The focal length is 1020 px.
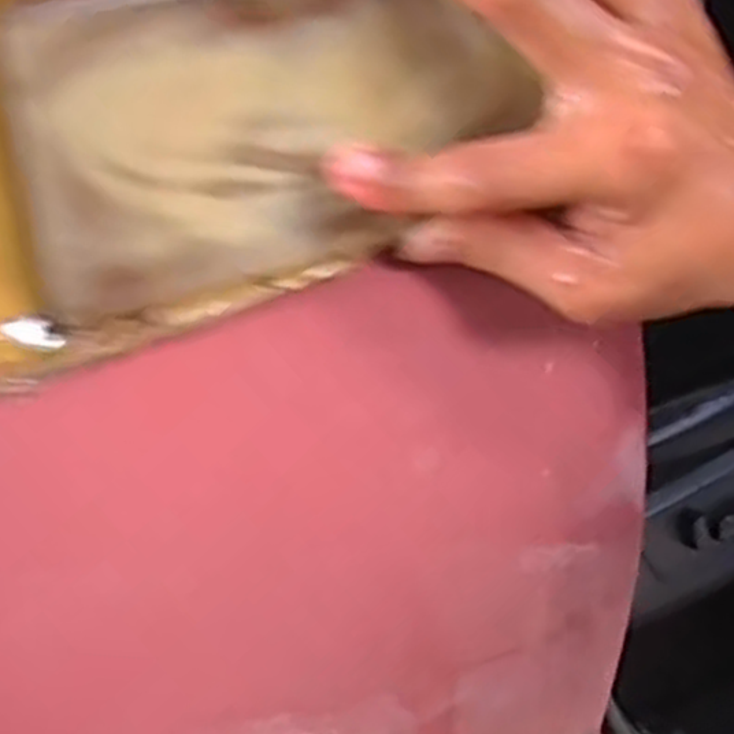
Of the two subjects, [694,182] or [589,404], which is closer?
[694,182]

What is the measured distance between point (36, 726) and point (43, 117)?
0.20 m

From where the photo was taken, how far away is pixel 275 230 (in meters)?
0.31

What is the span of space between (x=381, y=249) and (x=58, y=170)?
0.11 metres

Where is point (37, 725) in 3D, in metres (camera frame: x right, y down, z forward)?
(-0.111, 0.121, 0.331)

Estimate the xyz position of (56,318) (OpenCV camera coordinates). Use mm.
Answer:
(-88, -14, 283)

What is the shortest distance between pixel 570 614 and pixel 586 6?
25.8cm

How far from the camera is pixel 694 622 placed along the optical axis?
98.6 centimetres

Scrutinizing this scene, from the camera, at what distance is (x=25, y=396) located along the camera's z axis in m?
0.29

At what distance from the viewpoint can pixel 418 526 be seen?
38.7 cm

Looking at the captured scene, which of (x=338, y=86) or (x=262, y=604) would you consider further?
(x=262, y=604)

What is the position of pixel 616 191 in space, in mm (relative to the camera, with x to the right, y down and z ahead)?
(70, -49, 300)

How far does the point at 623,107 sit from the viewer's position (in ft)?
0.98

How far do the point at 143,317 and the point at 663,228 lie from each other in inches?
6.15

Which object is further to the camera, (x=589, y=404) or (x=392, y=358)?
(x=589, y=404)

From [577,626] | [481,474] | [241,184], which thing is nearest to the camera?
[241,184]

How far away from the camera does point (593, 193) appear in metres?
0.30

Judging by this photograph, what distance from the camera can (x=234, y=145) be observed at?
29.5cm

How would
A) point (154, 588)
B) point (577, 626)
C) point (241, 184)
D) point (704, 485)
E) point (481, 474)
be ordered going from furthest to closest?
1. point (704, 485)
2. point (577, 626)
3. point (481, 474)
4. point (154, 588)
5. point (241, 184)

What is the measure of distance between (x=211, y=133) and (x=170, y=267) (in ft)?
0.13

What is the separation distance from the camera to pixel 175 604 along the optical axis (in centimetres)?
35.4

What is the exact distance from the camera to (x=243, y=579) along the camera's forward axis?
1.201 feet

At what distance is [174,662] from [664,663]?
26.50 inches
